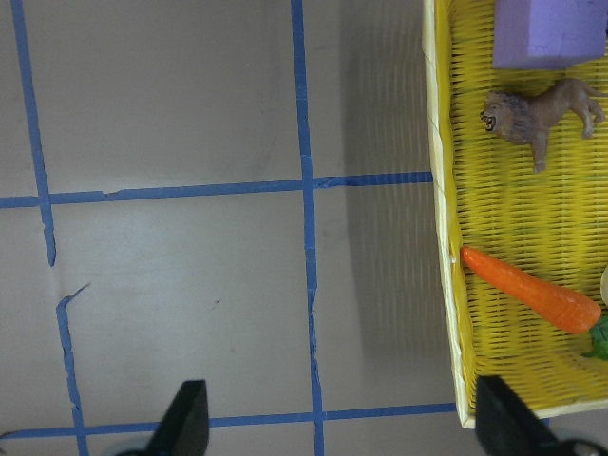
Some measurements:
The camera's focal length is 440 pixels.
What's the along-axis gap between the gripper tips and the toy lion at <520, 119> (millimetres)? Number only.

219

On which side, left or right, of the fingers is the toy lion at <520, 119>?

right

